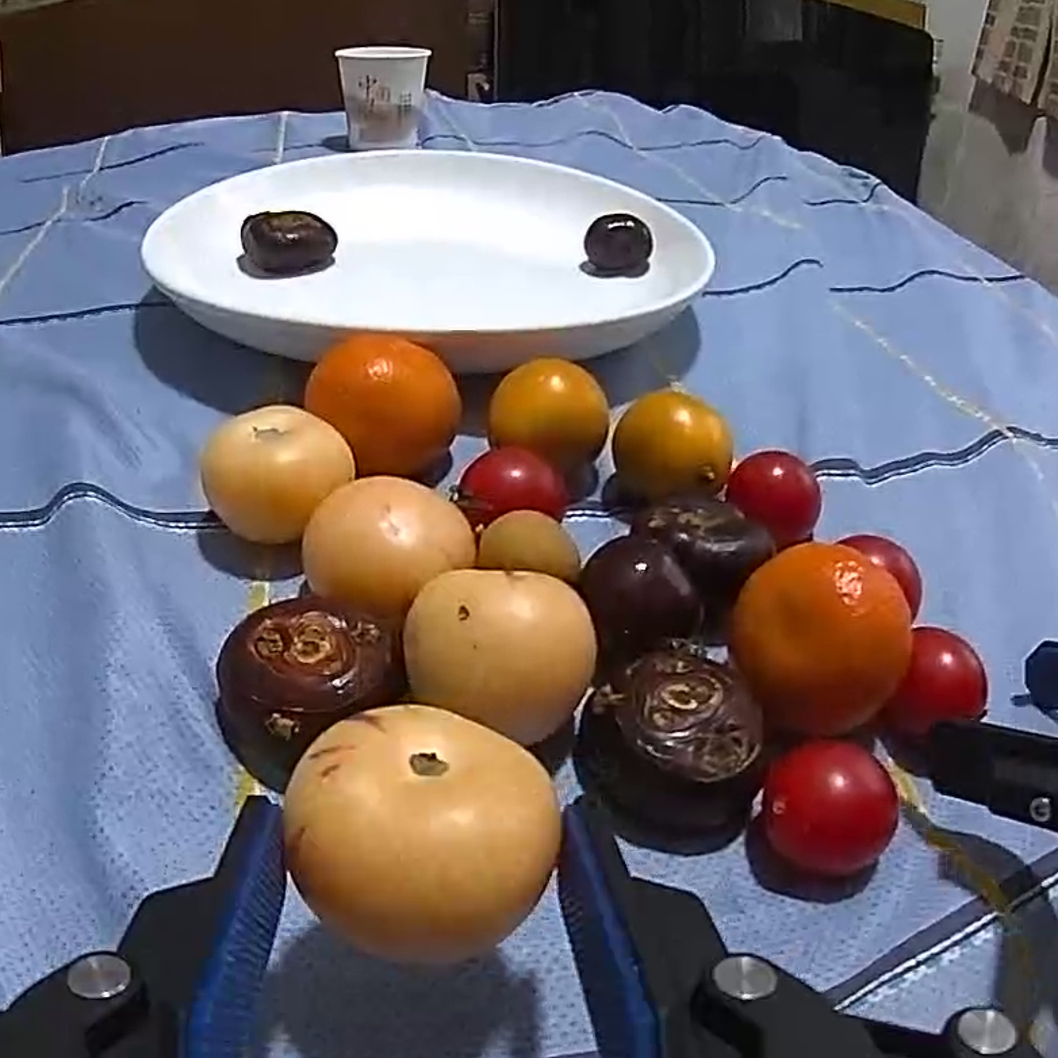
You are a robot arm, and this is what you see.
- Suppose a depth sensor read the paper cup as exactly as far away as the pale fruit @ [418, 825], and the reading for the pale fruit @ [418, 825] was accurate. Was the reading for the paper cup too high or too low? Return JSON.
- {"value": "too low"}
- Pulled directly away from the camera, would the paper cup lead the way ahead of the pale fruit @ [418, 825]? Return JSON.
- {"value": "yes"}
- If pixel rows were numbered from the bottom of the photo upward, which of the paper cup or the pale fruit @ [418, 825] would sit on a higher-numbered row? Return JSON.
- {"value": "the paper cup"}
